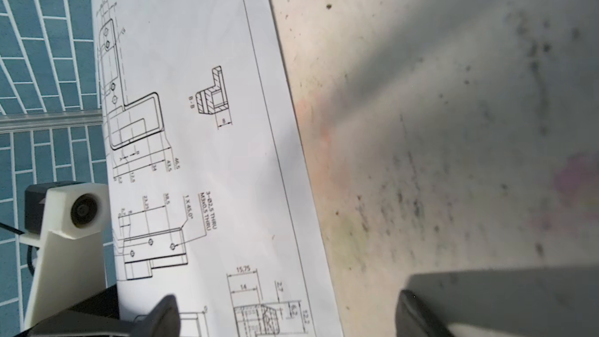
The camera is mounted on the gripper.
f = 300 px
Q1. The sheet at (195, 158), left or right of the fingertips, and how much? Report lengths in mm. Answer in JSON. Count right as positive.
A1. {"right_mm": -38}

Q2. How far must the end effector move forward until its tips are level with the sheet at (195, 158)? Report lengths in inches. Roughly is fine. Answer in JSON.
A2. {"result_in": 2}

